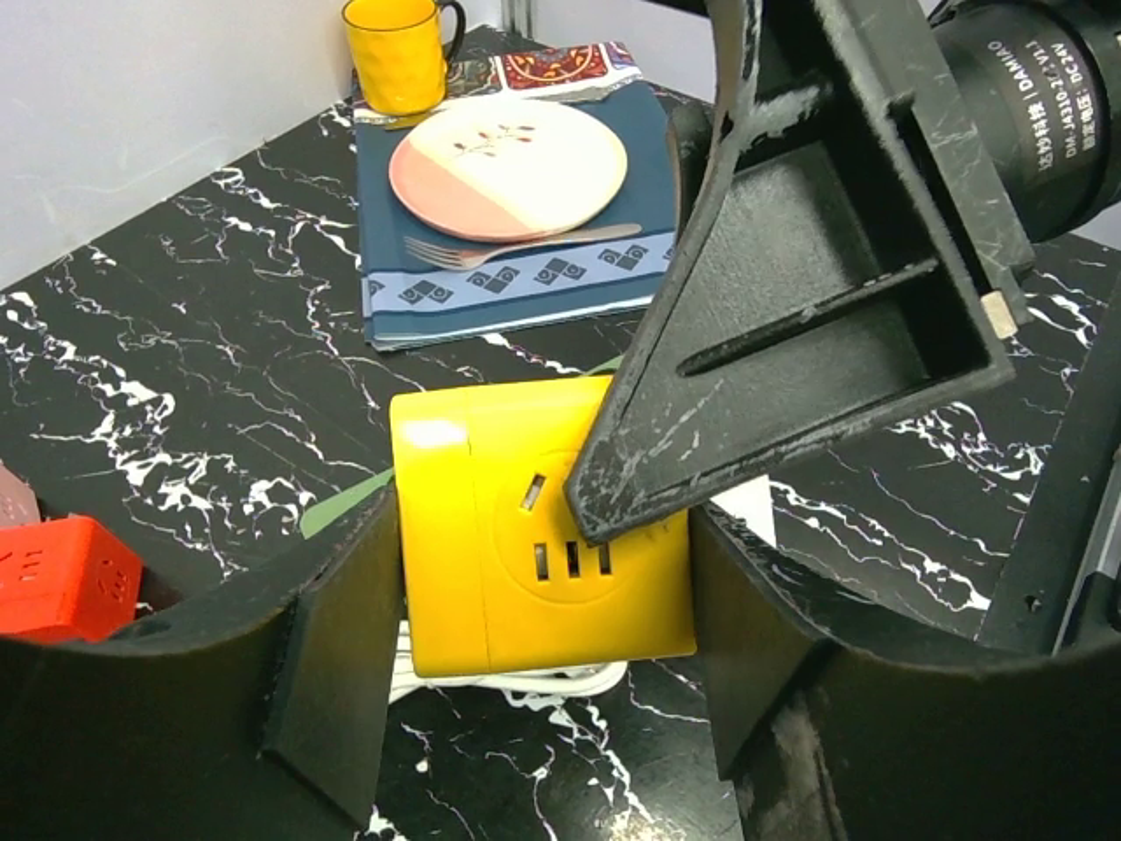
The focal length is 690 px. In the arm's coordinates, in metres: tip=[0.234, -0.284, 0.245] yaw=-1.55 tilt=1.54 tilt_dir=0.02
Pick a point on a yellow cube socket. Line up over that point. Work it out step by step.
Yellow cube socket: pixel (508, 587)
Spot straight below the gripper: (554, 515)
Gap right in the picture ≈ -0.008 m
Gap up in the picture ≈ -0.020 m
Picture right, in the arm's axes = (cos(yaw), sin(yaw)) = (cos(-1.55), sin(-1.55)) = (0.021, -1.000)
Picture up, in the arm's axes = (-sin(yaw), cos(yaw)) = (1.000, 0.021)
Move = gap right * picture right + gap up * picture up = -0.008 * (0.021, -1.000) + (-0.020) * (1.000, 0.021) = (-0.020, 0.008) m
New position = tip + move = (0.234, -0.284) + (-0.020, 0.008) = (0.214, -0.276) m
Length of the move = sqrt((-0.020)^2 + 0.008^2) = 0.022 m
Lined up before the move (within 0.02 m)? 0.022 >= 0.02, so no
